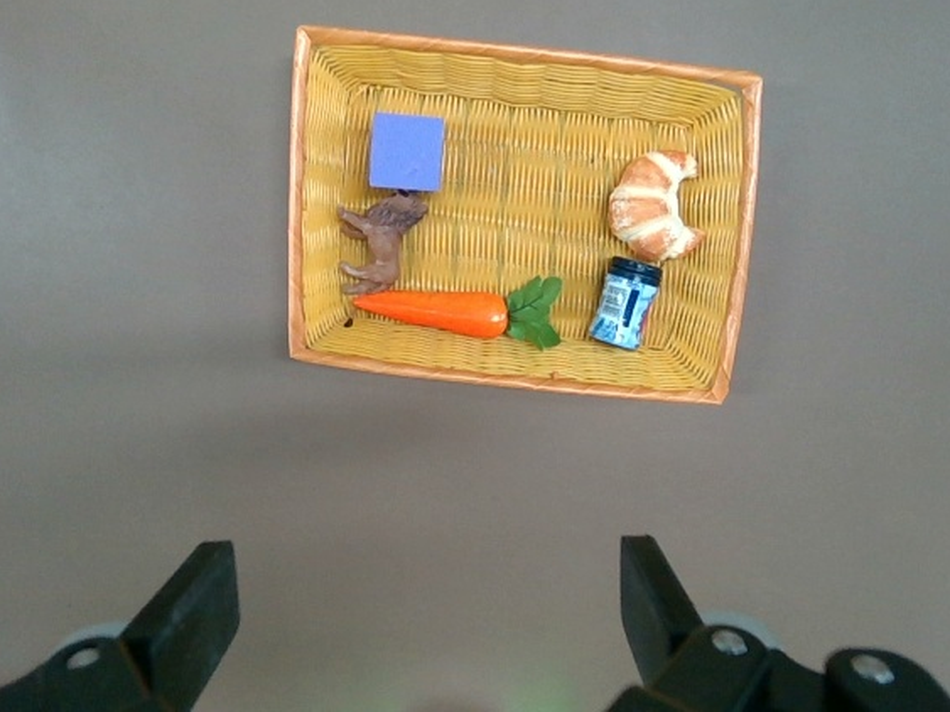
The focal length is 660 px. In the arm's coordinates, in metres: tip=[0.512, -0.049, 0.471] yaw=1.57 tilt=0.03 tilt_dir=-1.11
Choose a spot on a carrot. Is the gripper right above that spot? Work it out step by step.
Carrot: pixel (476, 314)
Where the gripper would land: (471, 313)
Gap right in the picture ≈ 0.004 m
Gap up in the picture ≈ -0.001 m
Picture right, in the arm's axes = (cos(yaw), sin(yaw)) = (cos(1.57), sin(1.57)) = (0.001, 1.000)
Picture up, in the arm's axes = (-sin(yaw), cos(yaw)) = (-1.000, 0.001)
Move = gap right · picture right + gap up · picture up = 0.004 · (0.001, 1.000) + (-0.001) · (-1.000, 0.001) = (0.001, 0.004) m
Target = tip + move = (0.512, -0.049) + (0.001, 0.004) = (0.513, -0.045) m
Length of the move = √(0.001² + 0.004²) = 0.004 m
Lined up (within 0.02 m)? 0.004 < 0.02, so yes
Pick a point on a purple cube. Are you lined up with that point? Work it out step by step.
Purple cube: pixel (409, 142)
Where the gripper would land: (471, 313)
Gap right in the picture ≈ -0.049 m
Gap up in the picture ≈ 0.149 m
Picture right, in the arm's axes = (cos(yaw), sin(yaw)) = (cos(1.57), sin(1.57)) = (0.001, 1.000)
Picture up, in the arm's axes = (-sin(yaw), cos(yaw)) = (-1.000, 0.001)
Move = gap right · picture right + gap up · picture up = -0.049 · (0.001, 1.000) + 0.149 · (-1.000, 0.001) = (-0.149, -0.049) m
Target = tip + move = (0.512, -0.049) + (-0.149, -0.049) = (0.363, -0.098) m
Length of the move = √((-0.149)² + (-0.049)²) = 0.157 m
Lined up (within 0.02 m)? 0.157 ≥ 0.02, so no
